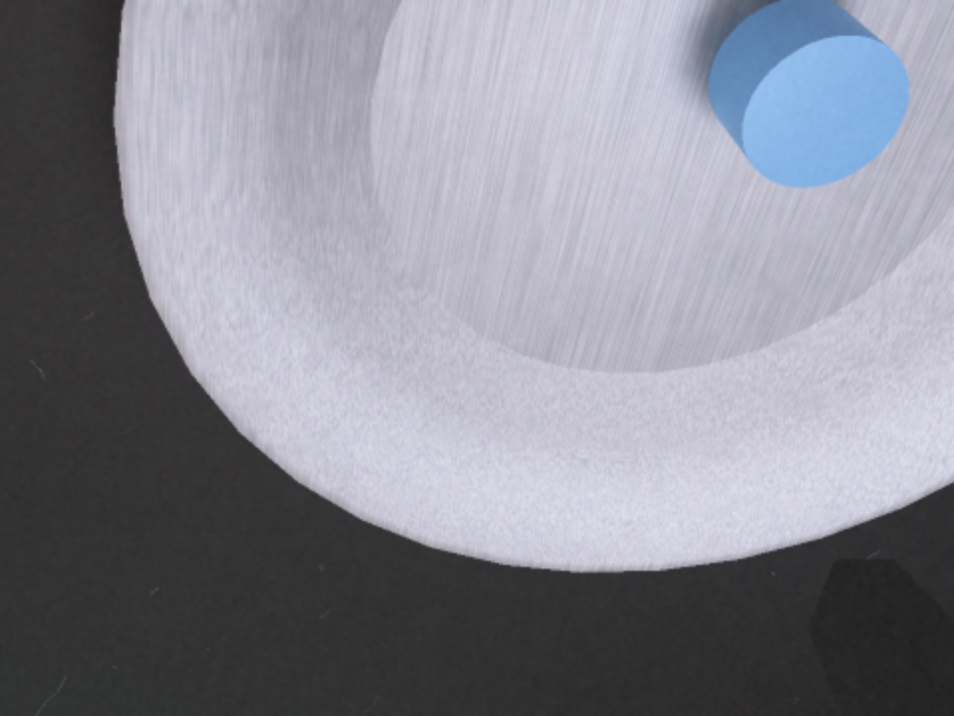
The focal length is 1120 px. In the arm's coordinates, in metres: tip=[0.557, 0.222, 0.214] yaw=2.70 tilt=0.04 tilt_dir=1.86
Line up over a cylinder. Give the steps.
Cylinder: pixel (807, 92)
Spot straight below the gripper: (332, 69)
Offset right in the picture ≈ 0.089 m
Offset up in the picture ≈ 0.002 m
Picture right, in the arm's axes = (cos(yaw), sin(yaw)) = (cos(2.70), sin(2.70)) = (-0.904, 0.427)
Picture up, in the arm's axes = (-sin(yaw), cos(yaw)) = (-0.427, -0.904)
Move = offset right × picture right + offset up × picture up = 0.089 × (-0.904, 0.427) + 0.002 × (-0.427, -0.904) = (-0.081, 0.036) m
Goal = tip + move = (0.557, 0.222) + (-0.081, 0.036) = (0.476, 0.258) m
Length of the move = √((-0.081)² + 0.036²) = 0.089 m
Lined up to begin with (within 0.02 m)? 0.089 ≥ 0.02, so no
